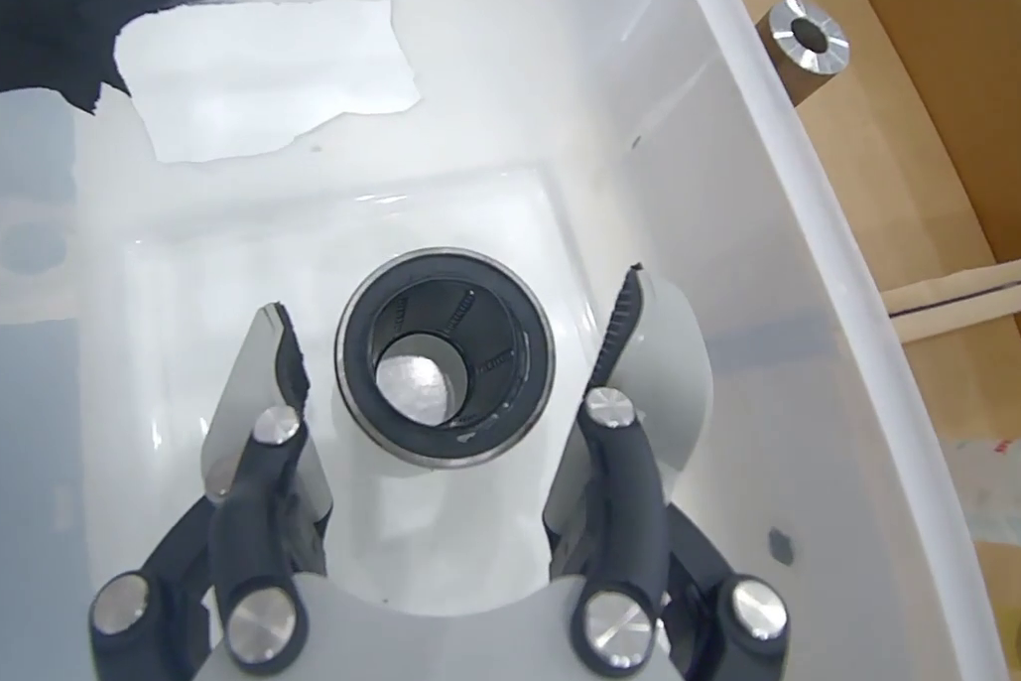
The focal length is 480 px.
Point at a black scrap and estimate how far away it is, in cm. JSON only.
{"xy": [39, 13], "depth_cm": 9.1}
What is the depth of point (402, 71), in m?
0.135
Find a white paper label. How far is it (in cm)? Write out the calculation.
Pixel: (270, 86)
Opposite edges: (135, 106), (391, 25)
Size in the image = √((391 - 135)² + (106 - 25)²) = 269 px
True size ≈ 6.9 cm
Distance from the camera = focal length × true size / size in the image = 480 × 6.9 / 269 = 12.3 cm
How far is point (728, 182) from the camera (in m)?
0.117
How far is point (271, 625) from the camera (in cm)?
5.6
